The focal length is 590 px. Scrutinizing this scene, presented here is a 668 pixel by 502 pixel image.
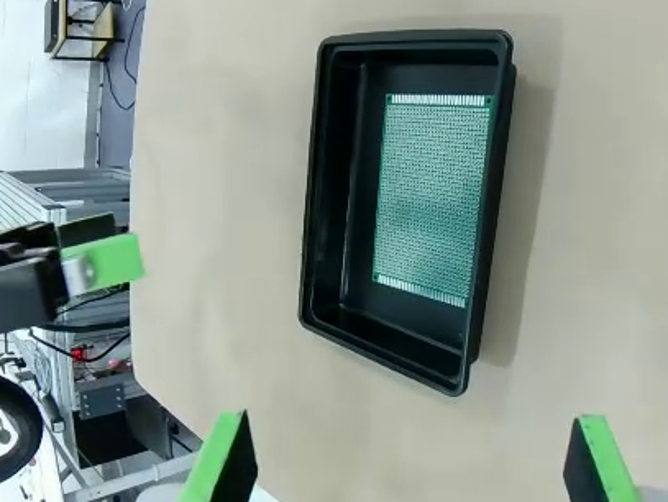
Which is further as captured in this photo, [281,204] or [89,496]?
[89,496]

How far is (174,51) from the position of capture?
55.5 centimetres

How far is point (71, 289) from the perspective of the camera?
251 millimetres

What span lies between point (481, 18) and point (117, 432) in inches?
105.22

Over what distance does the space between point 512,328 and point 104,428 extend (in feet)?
8.471

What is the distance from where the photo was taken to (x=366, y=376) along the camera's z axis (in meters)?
0.392

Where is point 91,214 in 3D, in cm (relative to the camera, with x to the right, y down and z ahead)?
(-66.4, -10.1, 150.9)

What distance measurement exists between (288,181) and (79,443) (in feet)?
8.019

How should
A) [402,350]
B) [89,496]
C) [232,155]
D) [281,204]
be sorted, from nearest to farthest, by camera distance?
[402,350] < [281,204] < [232,155] < [89,496]

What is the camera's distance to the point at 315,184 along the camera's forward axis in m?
0.372

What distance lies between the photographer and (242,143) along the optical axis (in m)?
0.475

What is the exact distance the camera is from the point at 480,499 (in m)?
0.330

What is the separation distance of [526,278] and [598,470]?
7.88 inches

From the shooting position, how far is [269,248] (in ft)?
1.506

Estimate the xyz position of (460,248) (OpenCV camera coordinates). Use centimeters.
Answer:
(7.1, -0.1, 32.4)

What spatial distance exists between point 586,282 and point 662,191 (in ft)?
0.198

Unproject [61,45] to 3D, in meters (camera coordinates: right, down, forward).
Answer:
(-1.404, -1.036, 2.647)

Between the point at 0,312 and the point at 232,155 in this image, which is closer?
the point at 0,312

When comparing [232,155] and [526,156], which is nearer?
[526,156]

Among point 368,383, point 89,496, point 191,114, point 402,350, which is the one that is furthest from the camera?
point 89,496

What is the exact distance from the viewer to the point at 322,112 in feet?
1.187

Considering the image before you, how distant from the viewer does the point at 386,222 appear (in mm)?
365

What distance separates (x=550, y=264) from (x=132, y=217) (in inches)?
19.74
